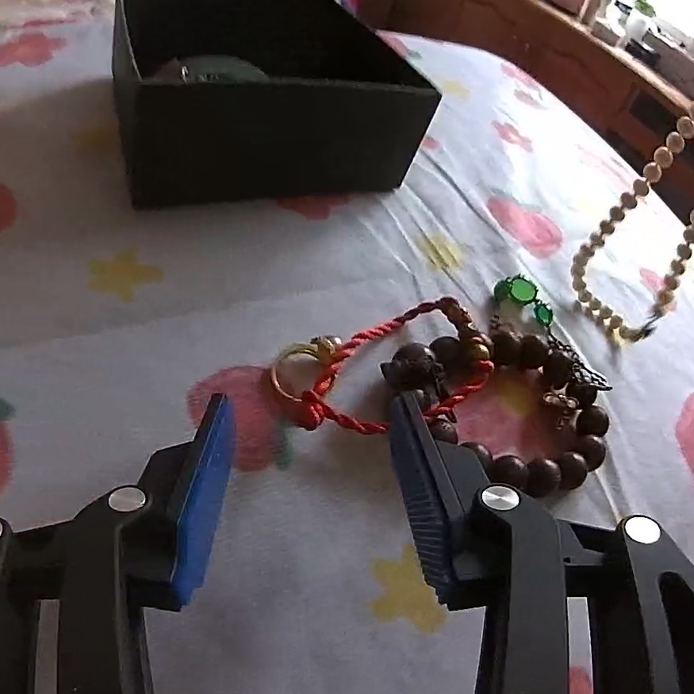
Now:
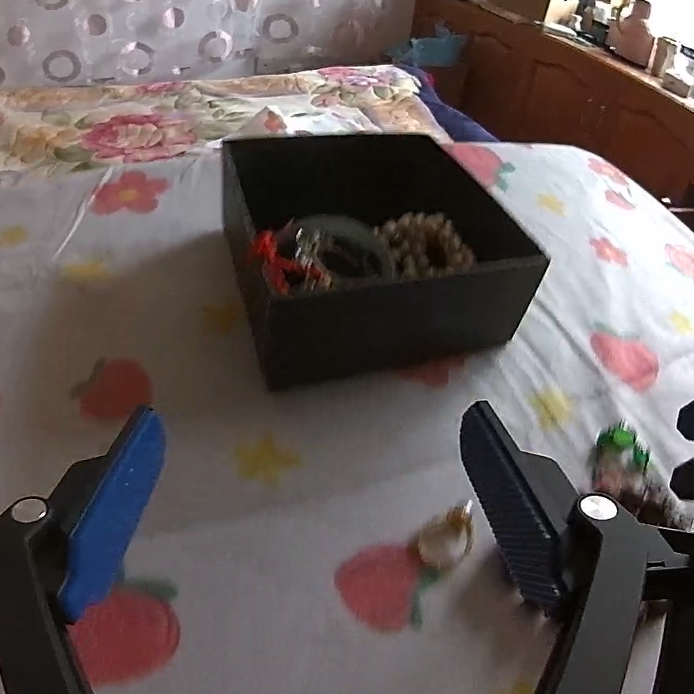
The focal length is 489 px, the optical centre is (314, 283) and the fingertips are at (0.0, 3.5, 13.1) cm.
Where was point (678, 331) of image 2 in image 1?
[585, 215]
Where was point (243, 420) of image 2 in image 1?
[104, 238]
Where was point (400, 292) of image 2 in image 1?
[276, 96]
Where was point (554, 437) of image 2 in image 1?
[445, 280]
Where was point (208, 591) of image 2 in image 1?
[46, 411]
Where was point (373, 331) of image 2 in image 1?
[246, 142]
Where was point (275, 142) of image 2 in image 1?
out of view
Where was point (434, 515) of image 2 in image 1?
[305, 341]
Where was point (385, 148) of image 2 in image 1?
[282, 3]
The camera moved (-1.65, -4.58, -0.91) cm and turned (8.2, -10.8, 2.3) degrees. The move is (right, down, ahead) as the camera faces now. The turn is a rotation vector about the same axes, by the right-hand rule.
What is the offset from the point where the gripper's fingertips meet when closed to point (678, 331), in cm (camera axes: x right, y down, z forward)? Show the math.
Match in image 1: (585, 215)
Lens distortion: too large to triangulate
Depth ≈ 25.4 cm
Right of the camera ≈ 23.9 cm
Down from the camera ≈ 3.1 cm
Offset = (right, down, depth) - fingertips = (23.9, 3.1, 25.4) - (0.0, 3.5, 13.1) = (23.9, -0.4, 12.3) cm
Between the fingers? no
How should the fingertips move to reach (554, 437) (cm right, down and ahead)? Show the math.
Match in image 1: (445, 280)
Lens distortion: too large to triangulate
Depth ≈ 19.4 cm
Right of the camera ≈ 10.9 cm
Down from the camera ≈ 6.9 cm
Offset = (right, down, depth) - fingertips = (10.9, 6.9, 19.4) - (0.0, 3.5, 13.1) = (10.9, 3.4, 6.3) cm
Between the fingers? no
